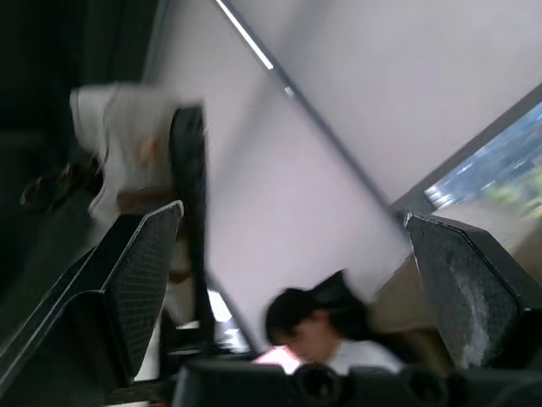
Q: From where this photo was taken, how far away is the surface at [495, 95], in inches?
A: 30.3 in
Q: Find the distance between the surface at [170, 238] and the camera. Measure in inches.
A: 3.8 in
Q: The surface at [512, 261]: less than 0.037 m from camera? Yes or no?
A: no
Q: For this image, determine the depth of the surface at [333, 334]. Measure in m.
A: 0.872 m
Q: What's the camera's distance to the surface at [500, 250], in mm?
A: 75 mm
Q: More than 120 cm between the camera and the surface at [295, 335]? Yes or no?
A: no
